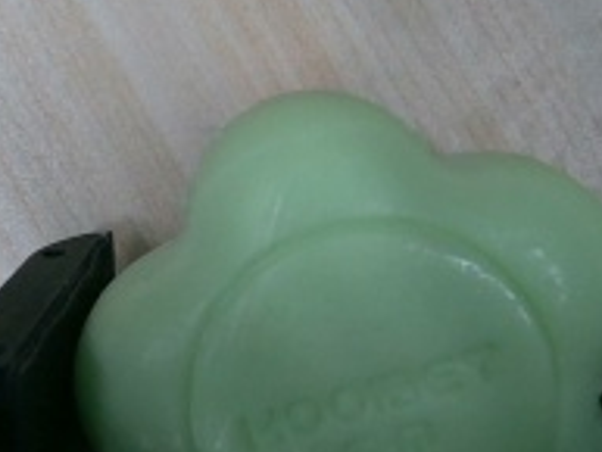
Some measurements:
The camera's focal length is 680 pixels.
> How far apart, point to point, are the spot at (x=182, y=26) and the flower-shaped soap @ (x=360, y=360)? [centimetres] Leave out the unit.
6.0
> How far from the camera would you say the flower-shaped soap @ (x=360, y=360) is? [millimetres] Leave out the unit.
66
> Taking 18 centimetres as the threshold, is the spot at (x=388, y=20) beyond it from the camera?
Nope.
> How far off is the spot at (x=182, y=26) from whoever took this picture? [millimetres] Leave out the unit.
101
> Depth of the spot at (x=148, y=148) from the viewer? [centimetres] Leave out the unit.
10.2
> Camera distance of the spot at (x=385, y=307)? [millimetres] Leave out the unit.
66
